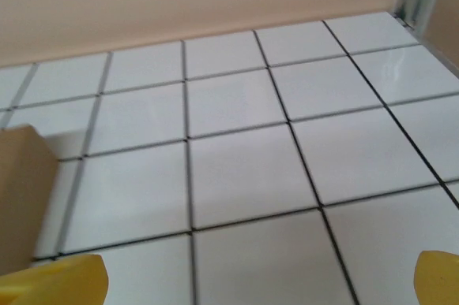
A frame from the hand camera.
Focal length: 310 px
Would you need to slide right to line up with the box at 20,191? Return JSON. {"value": false}
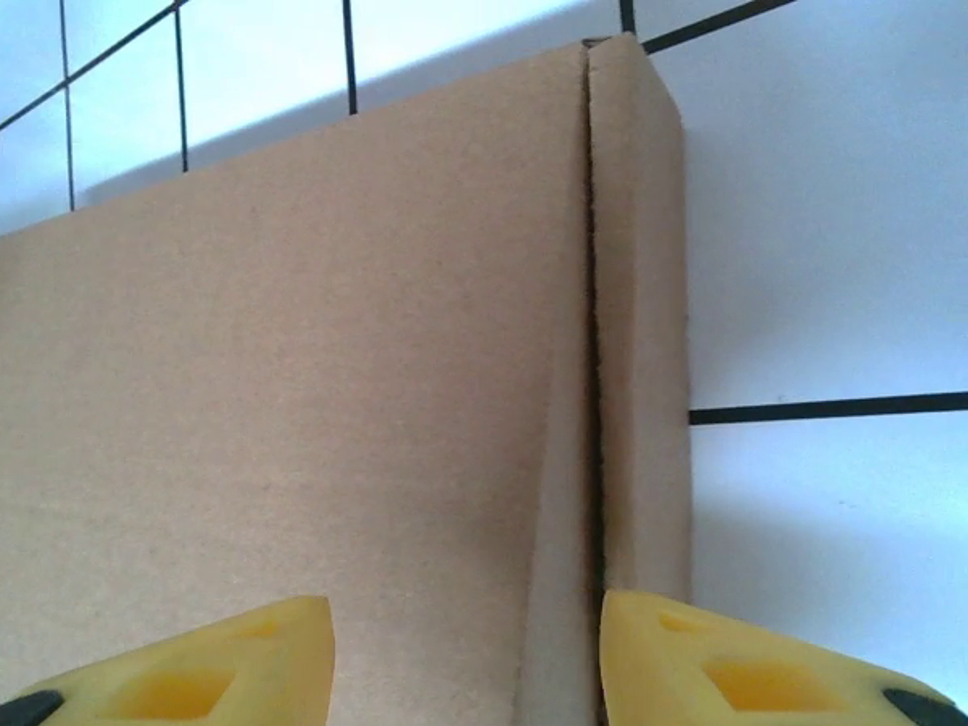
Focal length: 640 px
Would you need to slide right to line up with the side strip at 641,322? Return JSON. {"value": true}
